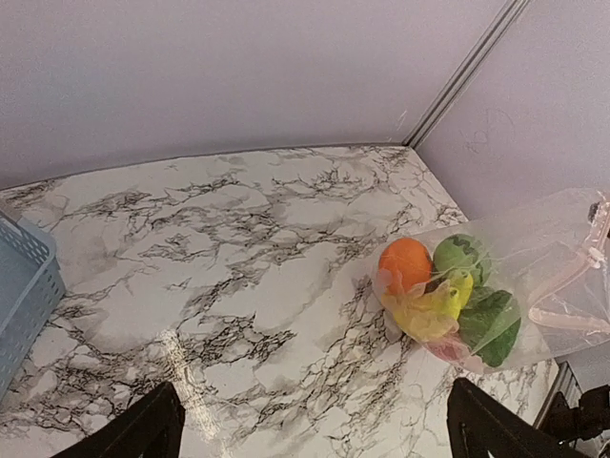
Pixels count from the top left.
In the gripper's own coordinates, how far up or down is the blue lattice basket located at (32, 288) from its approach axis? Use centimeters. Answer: Move the gripper 4.7 cm down.
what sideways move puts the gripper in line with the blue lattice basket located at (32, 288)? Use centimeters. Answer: 25.7 cm to the left.
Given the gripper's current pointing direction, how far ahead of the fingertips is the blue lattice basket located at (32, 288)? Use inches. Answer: 4.5 in or so.
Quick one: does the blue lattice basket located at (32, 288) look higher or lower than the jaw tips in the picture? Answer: In the picture, the blue lattice basket located at (32, 288) appears higher than the jaw tips.
